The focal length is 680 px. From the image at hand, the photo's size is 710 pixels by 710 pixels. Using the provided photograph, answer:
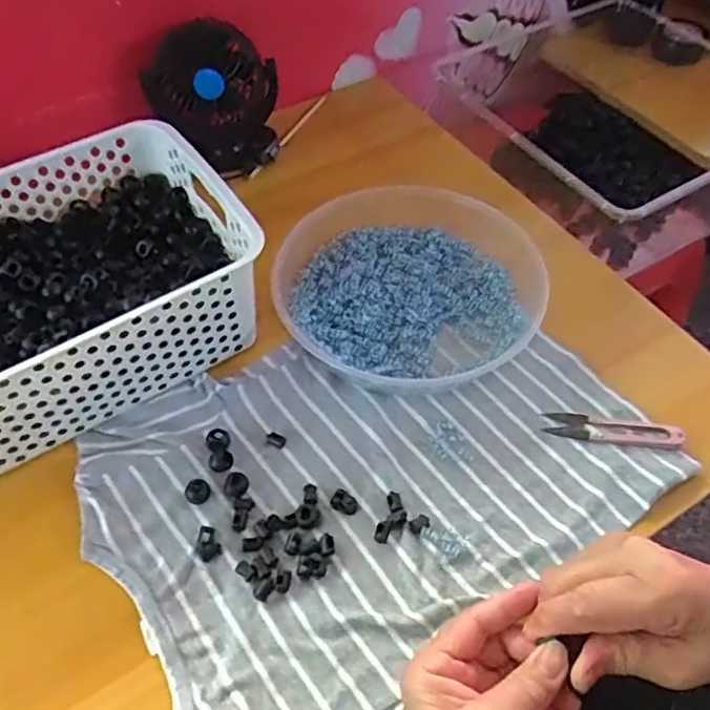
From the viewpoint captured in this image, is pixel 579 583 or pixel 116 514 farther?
pixel 116 514

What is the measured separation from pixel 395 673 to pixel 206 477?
0.618 ft

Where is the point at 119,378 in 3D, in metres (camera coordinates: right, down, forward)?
(-0.171, 0.017, 0.489)

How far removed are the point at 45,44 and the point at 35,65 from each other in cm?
2.2

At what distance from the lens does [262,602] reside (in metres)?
0.444

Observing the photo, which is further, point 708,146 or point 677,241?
point 708,146

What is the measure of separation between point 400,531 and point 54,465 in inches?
10.37

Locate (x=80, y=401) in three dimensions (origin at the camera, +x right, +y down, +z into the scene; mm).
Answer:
(-196, 33, 483)

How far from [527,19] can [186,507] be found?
2.649ft

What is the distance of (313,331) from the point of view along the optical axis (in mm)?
558

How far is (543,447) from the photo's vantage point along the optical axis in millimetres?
520

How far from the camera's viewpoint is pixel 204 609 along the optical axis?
44.4 centimetres

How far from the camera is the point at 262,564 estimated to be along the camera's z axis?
0.455 metres

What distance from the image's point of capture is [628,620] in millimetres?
329

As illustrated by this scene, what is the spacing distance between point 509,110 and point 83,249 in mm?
698

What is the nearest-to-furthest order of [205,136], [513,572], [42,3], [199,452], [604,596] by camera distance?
1. [604,596]
2. [513,572]
3. [199,452]
4. [42,3]
5. [205,136]

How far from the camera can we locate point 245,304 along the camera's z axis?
51.8 cm

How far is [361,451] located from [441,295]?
164 millimetres

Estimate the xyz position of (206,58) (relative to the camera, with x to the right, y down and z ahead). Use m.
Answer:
(-0.143, -0.286, 0.651)

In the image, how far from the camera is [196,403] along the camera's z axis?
53.6 centimetres

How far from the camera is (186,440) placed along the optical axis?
1.690ft

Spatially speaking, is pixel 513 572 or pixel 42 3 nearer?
pixel 513 572

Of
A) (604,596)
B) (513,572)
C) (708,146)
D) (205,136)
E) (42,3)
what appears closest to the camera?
(604,596)
